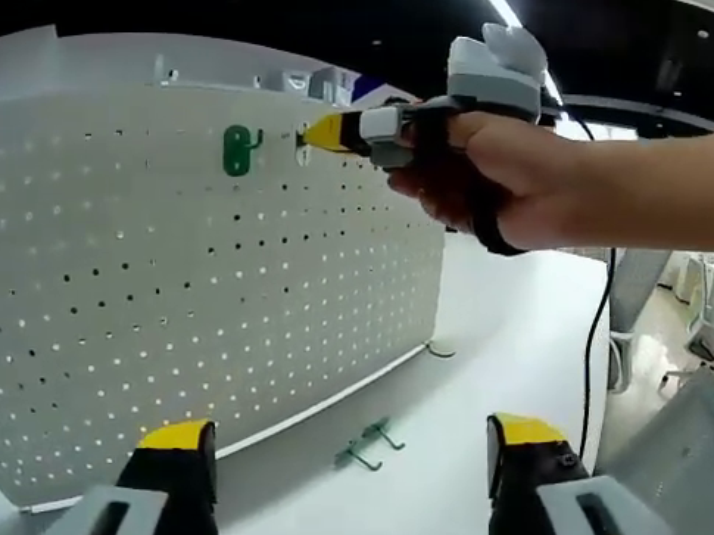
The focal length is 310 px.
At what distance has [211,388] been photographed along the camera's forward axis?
26.6 centimetres

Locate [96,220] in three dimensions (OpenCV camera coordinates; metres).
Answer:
(-0.192, -0.037, 0.169)

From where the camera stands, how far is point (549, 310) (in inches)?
28.84

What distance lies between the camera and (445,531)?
203 millimetres

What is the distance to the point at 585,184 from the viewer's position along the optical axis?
125 millimetres

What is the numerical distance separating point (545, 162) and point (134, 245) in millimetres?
280

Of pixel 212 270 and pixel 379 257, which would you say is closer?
pixel 212 270

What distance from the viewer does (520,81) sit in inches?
6.15

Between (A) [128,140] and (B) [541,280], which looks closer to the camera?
(A) [128,140]

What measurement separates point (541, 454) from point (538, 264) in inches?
56.35

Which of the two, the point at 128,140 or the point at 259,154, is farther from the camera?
the point at 259,154

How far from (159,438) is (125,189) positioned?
191 mm

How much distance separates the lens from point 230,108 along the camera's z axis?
227mm

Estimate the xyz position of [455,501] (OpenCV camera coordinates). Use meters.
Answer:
(0.102, 0.234, 0.237)

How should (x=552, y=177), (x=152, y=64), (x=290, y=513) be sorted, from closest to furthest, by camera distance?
(x=552, y=177) → (x=290, y=513) → (x=152, y=64)

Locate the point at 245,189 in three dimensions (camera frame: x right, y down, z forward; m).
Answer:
(-0.098, -0.070, 0.257)

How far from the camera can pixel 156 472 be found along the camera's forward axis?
0.059 meters

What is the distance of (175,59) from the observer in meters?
1.894

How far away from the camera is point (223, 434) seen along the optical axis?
0.283 meters

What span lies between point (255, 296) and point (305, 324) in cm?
7.6

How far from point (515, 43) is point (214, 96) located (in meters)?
0.234

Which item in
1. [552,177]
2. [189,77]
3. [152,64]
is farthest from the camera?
[189,77]

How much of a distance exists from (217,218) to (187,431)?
0.196 m
